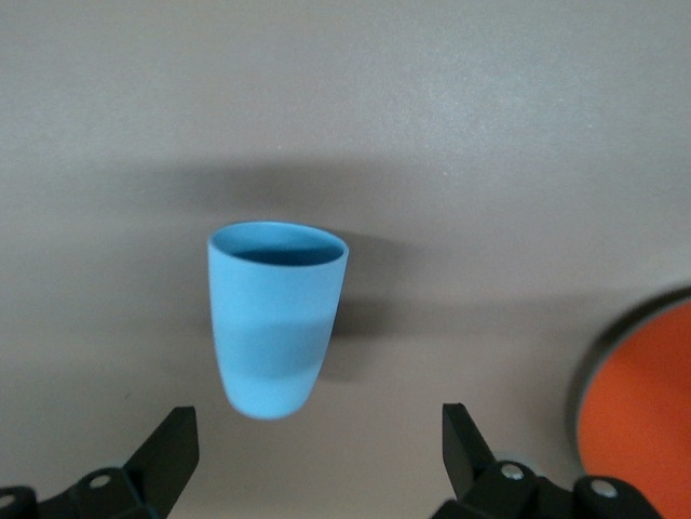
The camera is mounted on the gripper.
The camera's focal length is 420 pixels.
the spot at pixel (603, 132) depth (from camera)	9.3 inches
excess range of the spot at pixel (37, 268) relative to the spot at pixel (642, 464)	3.0 inches
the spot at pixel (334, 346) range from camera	11.3 inches
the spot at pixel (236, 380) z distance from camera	9.4 inches
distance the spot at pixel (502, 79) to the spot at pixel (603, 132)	2.6 inches
